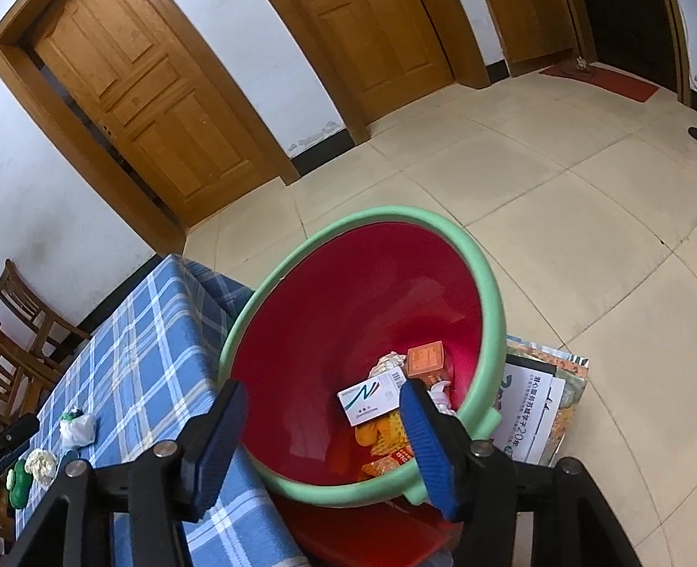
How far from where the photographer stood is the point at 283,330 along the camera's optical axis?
34.8 cm

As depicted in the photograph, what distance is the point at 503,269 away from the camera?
839mm

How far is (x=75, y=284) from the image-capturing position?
166.6 centimetres

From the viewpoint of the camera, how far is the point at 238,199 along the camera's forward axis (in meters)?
1.983

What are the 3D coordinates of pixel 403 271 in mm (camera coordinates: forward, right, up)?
(334, 56, 13)

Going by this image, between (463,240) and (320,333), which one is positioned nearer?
(463,240)

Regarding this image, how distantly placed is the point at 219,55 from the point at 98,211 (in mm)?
1112

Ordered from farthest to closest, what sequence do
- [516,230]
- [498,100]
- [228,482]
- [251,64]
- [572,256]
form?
[498,100] > [251,64] > [516,230] > [572,256] > [228,482]

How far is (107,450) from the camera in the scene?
0.746ft

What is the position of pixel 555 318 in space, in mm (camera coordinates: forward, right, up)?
(679, 507, -77)

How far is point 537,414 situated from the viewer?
338mm

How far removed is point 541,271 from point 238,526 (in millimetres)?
881

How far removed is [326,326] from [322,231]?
121 millimetres

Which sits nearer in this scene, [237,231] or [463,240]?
[463,240]

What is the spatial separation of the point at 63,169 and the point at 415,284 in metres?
1.980

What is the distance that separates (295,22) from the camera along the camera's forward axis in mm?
1207

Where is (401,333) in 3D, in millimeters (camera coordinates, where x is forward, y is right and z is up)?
(429, 71, -65)

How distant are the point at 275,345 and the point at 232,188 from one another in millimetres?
1842

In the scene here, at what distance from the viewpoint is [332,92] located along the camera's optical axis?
59.36 inches

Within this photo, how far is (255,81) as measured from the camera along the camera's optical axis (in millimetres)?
1350

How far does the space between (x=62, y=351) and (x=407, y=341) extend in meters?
2.860

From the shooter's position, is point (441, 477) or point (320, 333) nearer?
point (441, 477)

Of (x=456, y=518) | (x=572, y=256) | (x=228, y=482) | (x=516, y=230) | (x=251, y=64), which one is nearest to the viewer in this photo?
(x=456, y=518)
